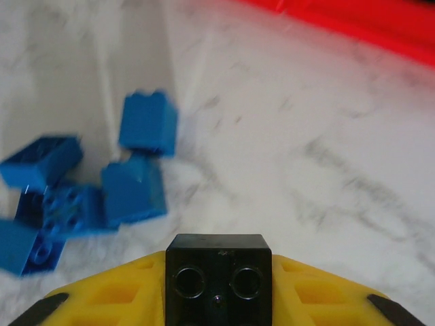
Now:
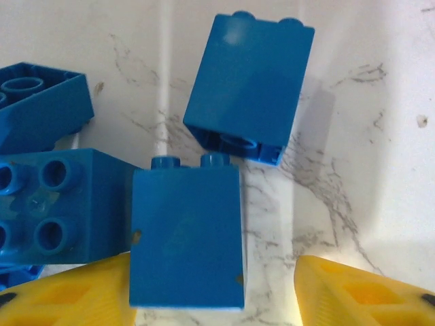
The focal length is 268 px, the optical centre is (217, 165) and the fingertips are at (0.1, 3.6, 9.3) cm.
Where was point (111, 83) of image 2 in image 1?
[85, 135]
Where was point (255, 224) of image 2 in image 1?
[168, 187]
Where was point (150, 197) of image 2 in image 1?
[110, 178]
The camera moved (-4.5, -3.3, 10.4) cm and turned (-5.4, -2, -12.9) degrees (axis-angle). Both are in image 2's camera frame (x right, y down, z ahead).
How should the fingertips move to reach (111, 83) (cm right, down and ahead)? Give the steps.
In image 1: (85, 135)
Lens distortion: small
With the camera's turn undone = (85, 135) rotated by (5.4, 2, 12.9) degrees = (107, 82)
Shift in x = 107 − 111 = -4 px, too small to triangulate
Depth ≈ 12.2 cm
Right of the camera = (x − centre x) × depth / focal length = (111 − 217) × 12.2 / 268 = -4.8 cm
Down from the camera = (y − centre y) × depth / focal length = (83 − 165) × 12.2 / 268 = -3.7 cm
From the fingertips = (right, down, depth) − fingertips = (-4.8, -3.7, 12.2) − (0.1, 3.6, 9.3) = (-4.9, -7.3, 2.9) cm
Between the fingers? no
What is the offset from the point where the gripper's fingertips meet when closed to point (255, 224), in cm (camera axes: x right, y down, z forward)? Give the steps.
In image 1: (168, 187)
Lens distortion: small
With the camera's turn undone = (168, 187) rotated by (5.4, 2, 12.9) degrees = (177, 151)
Shift in x = 177 − 255 = -78 px
Pixels from centre = 177 − 217 = -40 px
Depth = (focal length × move right − pixels from centre × move ahead) / shift = (268 × (-4.5) − (-40) × 10.4) / (-78) = (-1206 − (-416)) / (-78) = -790 / (-78) = 10.1 cm
Right of the camera = (x − centre x) × depth / focal length = (255 − 217) × 10.1 / 268 = 1.4 cm
Down from the camera = (y − centre y) × depth / focal length = (224 − 165) × 10.1 / 268 = 2.2 cm
From the fingertips = (right, down, depth) − fingertips = (1.4, 2.2, 10.1) − (0.1, 3.6, 9.3) = (1.3, -1.4, 0.8) cm
Between the fingers? maybe
